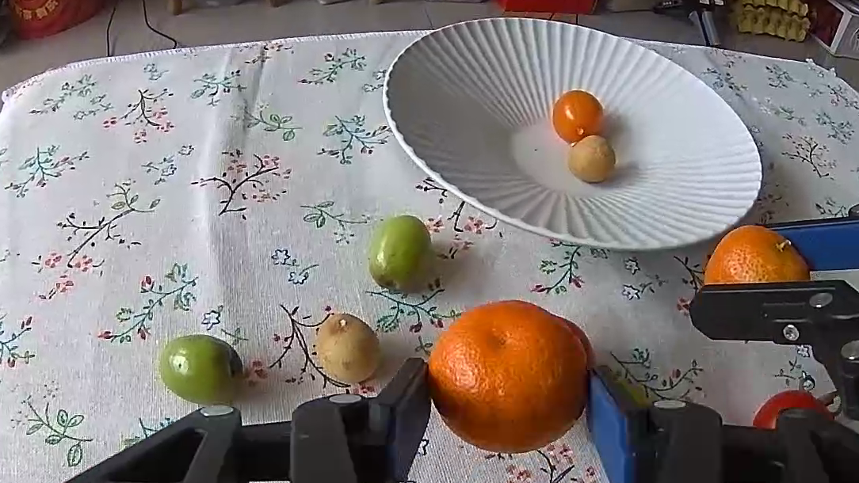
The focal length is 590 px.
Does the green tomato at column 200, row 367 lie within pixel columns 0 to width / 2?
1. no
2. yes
2.
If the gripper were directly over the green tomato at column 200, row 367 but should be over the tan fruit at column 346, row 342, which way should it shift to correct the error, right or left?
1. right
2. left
1.
